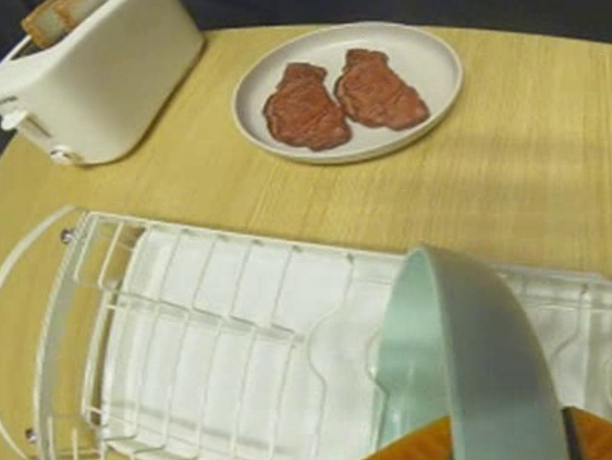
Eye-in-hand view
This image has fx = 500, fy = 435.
Seen from the camera, pixel (141, 6) lies at a depth of 432 mm.
Of pixel (182, 263) and pixel (113, 147), the one in front from the camera's view is pixel (182, 263).
The camera depth at pixel (589, 399) is 272 mm.
The distance between the lens and pixel (266, 80) is 473 mm.
In this image, the depth of pixel (354, 8) is roughly 564 mm.
The camera depth at pixel (316, 89) is 446 mm.
